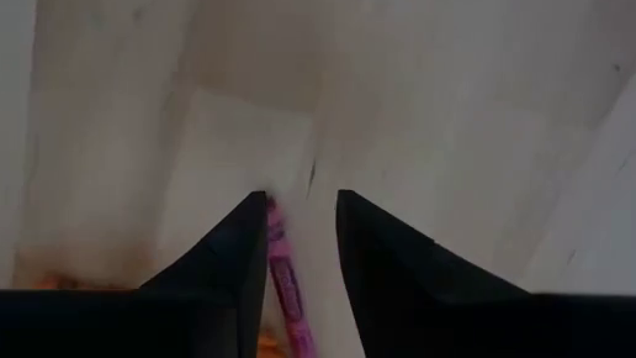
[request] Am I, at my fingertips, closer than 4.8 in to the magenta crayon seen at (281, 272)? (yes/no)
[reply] Yes.
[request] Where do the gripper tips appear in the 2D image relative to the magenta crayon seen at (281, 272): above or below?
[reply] Above.
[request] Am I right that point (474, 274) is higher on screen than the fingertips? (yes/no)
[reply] No.
